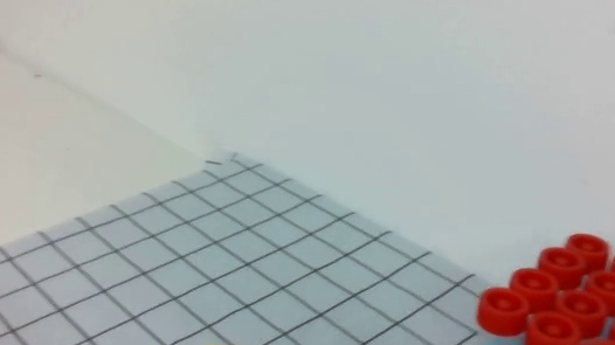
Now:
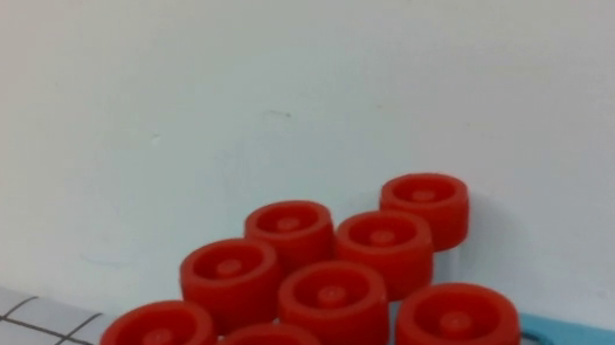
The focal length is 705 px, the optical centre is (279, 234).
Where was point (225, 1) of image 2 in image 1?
[586, 110]
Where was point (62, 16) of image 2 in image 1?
[479, 85]
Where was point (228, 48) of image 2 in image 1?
[579, 133]
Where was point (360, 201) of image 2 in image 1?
out of view
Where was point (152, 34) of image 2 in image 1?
[534, 111]
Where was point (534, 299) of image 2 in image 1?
out of view
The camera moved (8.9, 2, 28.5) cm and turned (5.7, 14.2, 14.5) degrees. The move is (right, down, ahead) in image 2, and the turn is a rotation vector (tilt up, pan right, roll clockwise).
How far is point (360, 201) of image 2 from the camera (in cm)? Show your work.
In image 1: out of view, so can't triangulate
Depth ≈ 29.1 cm
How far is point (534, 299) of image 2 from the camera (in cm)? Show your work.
In image 1: out of view, so can't triangulate
Depth ≈ 26.8 cm
